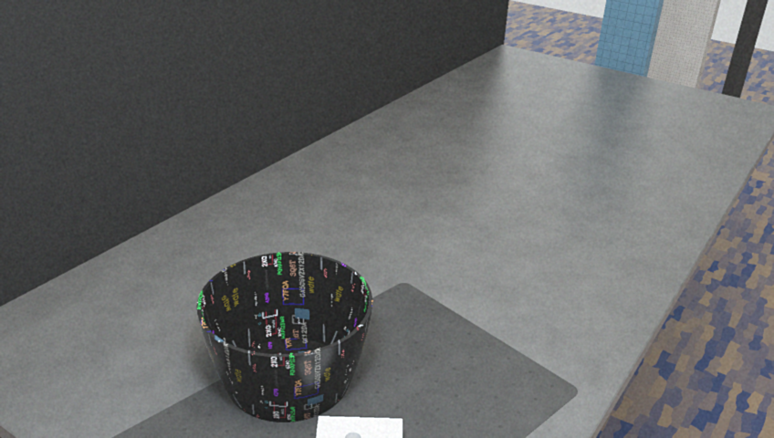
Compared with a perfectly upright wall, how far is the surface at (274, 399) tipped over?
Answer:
Roughly 13°
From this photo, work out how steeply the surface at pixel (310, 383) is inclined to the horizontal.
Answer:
Roughly 79°
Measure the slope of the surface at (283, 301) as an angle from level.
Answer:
Roughly 77°
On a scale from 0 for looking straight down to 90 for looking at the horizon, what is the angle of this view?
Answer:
Roughly 60°
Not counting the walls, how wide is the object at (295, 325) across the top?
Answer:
Roughly 0.212m
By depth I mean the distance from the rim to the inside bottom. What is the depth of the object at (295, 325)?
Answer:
Roughly 0.129m
